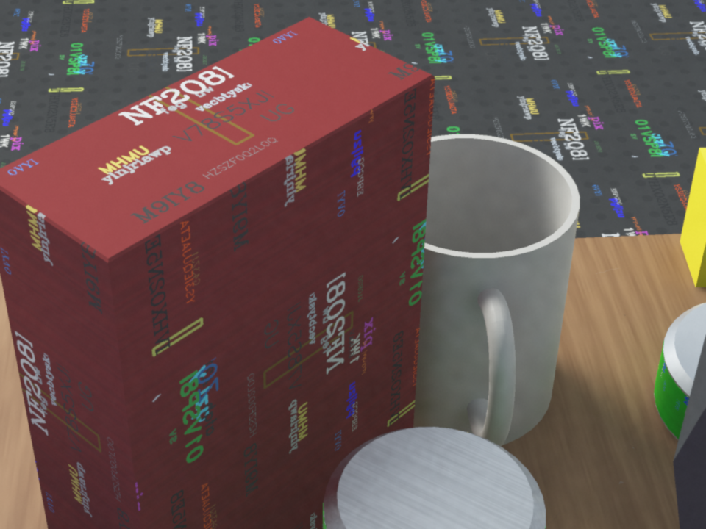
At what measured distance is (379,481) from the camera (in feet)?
1.33

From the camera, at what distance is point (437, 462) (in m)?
0.41

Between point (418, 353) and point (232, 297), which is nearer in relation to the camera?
point (232, 297)

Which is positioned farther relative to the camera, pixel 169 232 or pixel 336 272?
pixel 336 272

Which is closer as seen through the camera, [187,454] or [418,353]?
[187,454]

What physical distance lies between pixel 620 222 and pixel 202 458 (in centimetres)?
192.3

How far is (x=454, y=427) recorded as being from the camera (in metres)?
0.58

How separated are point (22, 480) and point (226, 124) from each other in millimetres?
216

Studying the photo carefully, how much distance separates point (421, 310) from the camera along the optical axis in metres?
0.54

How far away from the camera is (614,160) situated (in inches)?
96.48

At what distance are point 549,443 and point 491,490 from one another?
0.19m

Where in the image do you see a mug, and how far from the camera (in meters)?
(492,288), 0.528 meters

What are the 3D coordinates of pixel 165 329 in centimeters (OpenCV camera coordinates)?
(-5.6, 1.9, 40.6)

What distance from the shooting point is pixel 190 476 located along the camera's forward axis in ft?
1.48

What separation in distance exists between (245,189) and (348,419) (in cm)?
13.9

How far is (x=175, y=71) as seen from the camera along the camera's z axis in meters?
2.67

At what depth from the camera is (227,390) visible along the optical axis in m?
0.45

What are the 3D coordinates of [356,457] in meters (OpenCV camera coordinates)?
(0.001, 0.059, 0.414)
